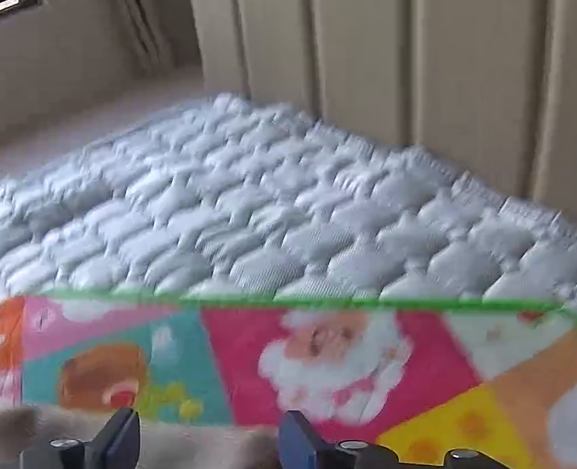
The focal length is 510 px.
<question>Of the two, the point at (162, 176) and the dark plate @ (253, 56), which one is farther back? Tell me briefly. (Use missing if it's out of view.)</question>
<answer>missing</answer>
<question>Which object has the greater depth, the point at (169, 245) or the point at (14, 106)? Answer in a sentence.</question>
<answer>In terms of distance to the camera, between the point at (169, 245) and the point at (14, 106) the larger belongs to the point at (14, 106).</answer>
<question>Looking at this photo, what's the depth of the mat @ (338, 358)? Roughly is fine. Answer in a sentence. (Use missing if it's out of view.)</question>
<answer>The distance from the camera to the mat @ (338, 358) is 17 in.</answer>
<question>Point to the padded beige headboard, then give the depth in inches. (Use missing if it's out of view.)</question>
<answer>(508, 66), 21 in</answer>
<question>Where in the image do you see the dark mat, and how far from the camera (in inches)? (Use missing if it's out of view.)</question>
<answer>missing</answer>
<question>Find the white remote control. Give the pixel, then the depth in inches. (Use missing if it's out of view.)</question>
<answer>missing</answer>
